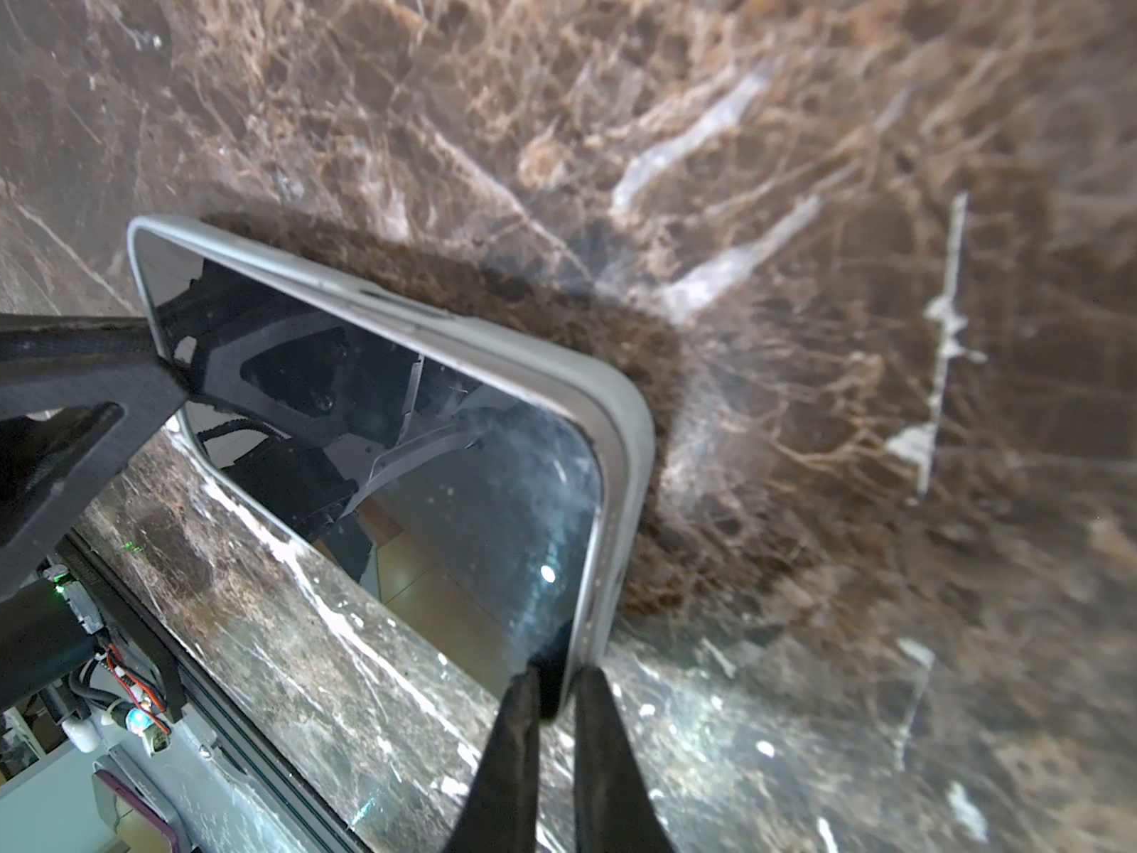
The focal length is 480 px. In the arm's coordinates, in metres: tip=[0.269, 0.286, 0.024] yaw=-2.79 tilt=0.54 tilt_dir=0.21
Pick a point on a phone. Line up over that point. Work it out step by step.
Phone: at (433, 442)
Where the gripper would land: (553, 695)
Offset right in the picture ≈ -0.027 m
Offset up in the picture ≈ 0.046 m
Picture right, in the arm's axes = (cos(yaw), sin(yaw)) = (cos(-2.79), sin(-2.79)) = (-0.939, -0.344)
Picture up, in the arm's axes = (-sin(yaw), cos(yaw)) = (0.344, -0.939)
Move = offset right · picture right + offset up · picture up = -0.027 · (-0.939, -0.344) + 0.046 · (0.344, -0.939) = (0.041, -0.034) m
Goal = tip + move = (0.269, 0.286) + (0.041, -0.034) = (0.310, 0.252) m
Distance to move = √(0.041² + (-0.034)²) = 0.053 m
Lined up already (within 0.02 m)? 0.053 ≥ 0.02, so no
